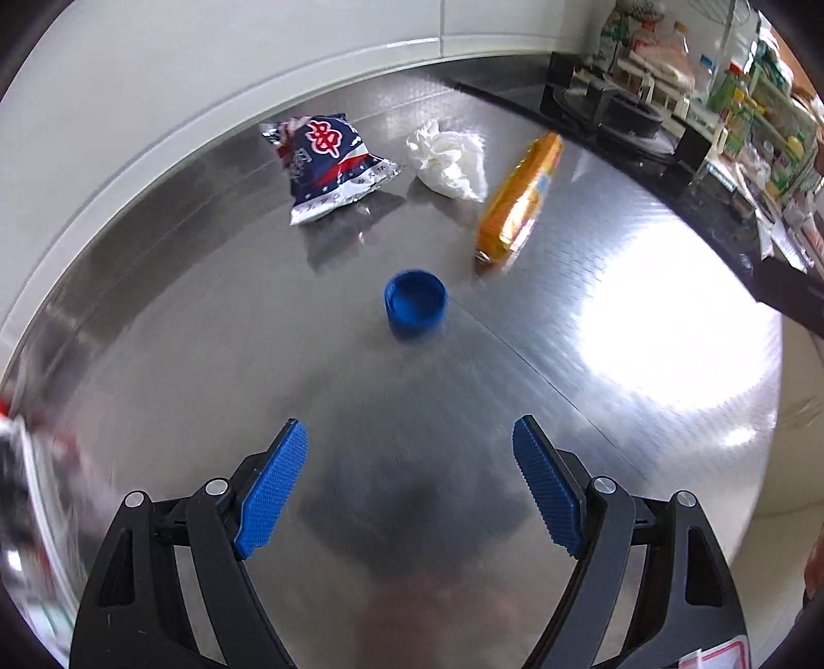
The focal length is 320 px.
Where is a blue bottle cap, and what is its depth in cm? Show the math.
Pixel: (415, 304)
Endpoints: (386, 310), (447, 296)
Apparent span = sqrt((447 - 386)^2 + (310 - 296)^2) = 63 px
True span ≈ 3.3 cm
Depth = focal length * true span / apparent span = 320 * 3.3 / 63 = 16.8 cm
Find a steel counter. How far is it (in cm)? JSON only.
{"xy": [593, 361], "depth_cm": 15.9}
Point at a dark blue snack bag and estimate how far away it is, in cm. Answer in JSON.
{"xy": [330, 165], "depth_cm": 17.7}
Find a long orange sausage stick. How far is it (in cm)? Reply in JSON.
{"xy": [520, 201], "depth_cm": 18.8}
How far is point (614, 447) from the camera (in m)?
0.137
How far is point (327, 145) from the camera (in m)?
0.173
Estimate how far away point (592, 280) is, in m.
0.184
